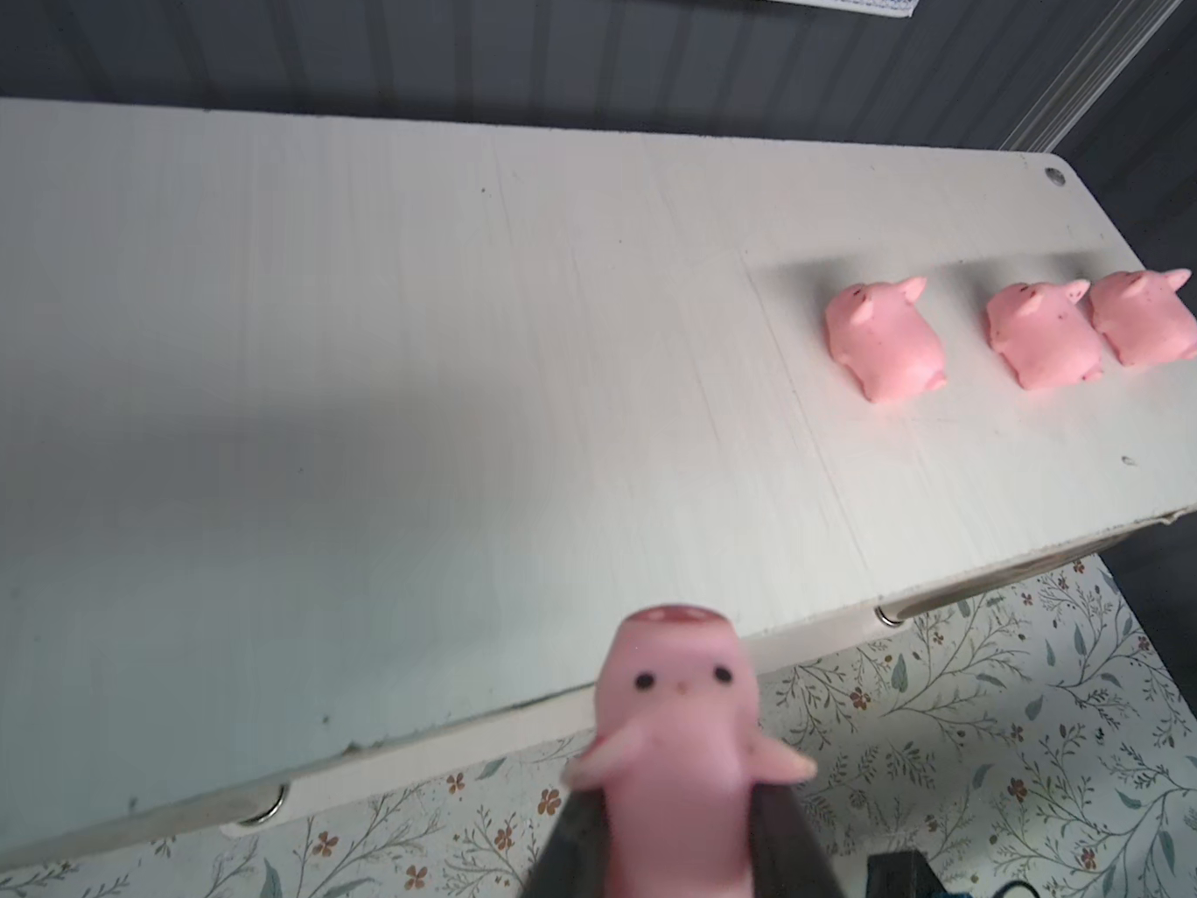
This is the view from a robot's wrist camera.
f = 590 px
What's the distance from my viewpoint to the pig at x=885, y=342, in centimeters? Seen from the camera, the pig at x=885, y=342 lies at a depth of 20.5 cm.
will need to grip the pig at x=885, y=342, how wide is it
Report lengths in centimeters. In reality, the pig at x=885, y=342 is 3.5 cm wide.
